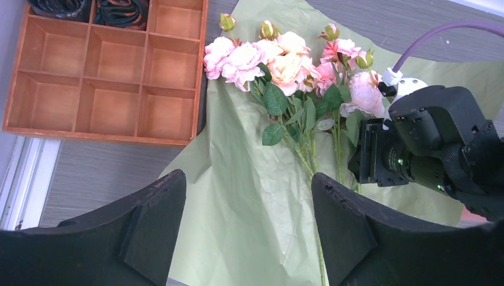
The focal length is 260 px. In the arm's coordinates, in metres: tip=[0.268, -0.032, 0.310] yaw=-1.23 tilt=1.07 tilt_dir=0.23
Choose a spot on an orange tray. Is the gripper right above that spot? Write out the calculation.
Orange tray: at (107, 71)
Going straight down, the gripper lands at: (220, 185)
Gap right in the image ≈ -0.185 m
Gap up in the image ≈ 0.188 m
Image right, in the arm's axes = (cos(yaw), sin(yaw)) = (cos(-1.23), sin(-1.23)) = (0.334, -0.942)
Image up, in the arm's axes = (-sin(yaw), cos(yaw)) = (0.942, 0.334)
Move = gap right × image right + gap up × image up = -0.185 × (0.334, -0.942) + 0.188 × (0.942, 0.334) = (0.115, 0.237) m
New position = tip + move = (0.268, -0.032) + (0.115, 0.237) = (0.383, 0.205) m
Length of the move = √(0.115² + 0.237²) = 0.263 m
Lined up (within 0.02 m)? 0.263 ≥ 0.02, so no
